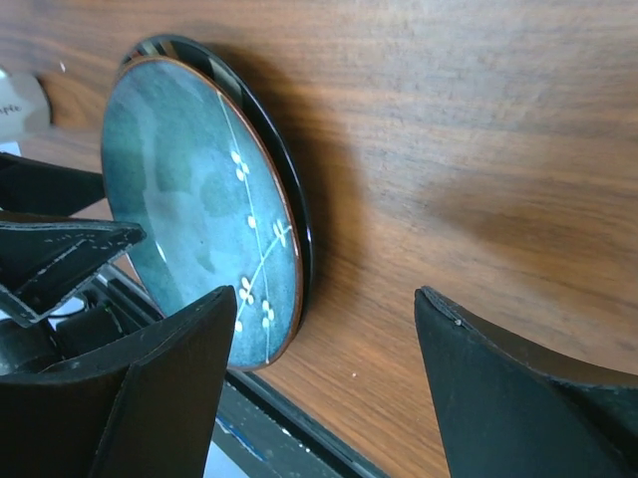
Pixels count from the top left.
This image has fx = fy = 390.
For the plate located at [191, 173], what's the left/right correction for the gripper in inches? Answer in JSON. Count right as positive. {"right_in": -3.6}
